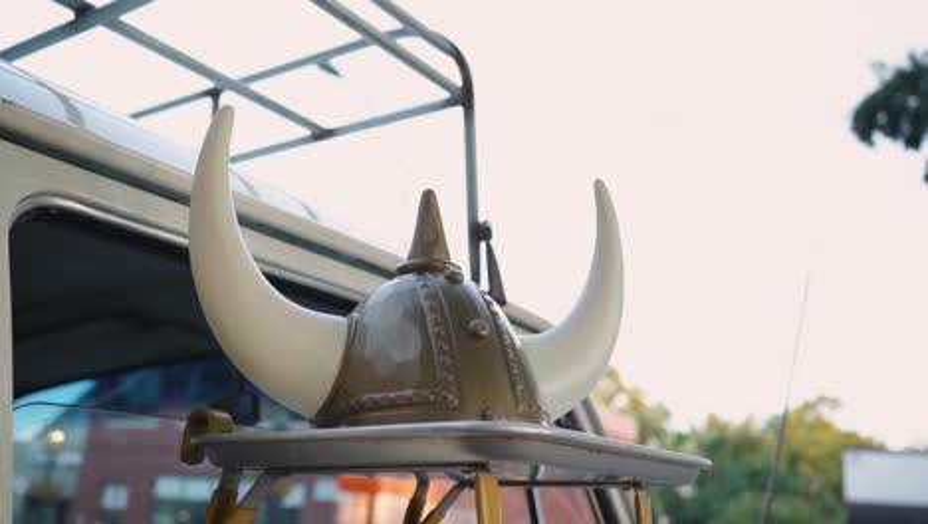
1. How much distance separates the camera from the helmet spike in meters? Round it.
around 1.3 m
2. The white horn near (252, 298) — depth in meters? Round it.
around 1.2 m
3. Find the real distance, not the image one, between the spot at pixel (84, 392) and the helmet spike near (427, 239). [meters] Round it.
around 0.8 m
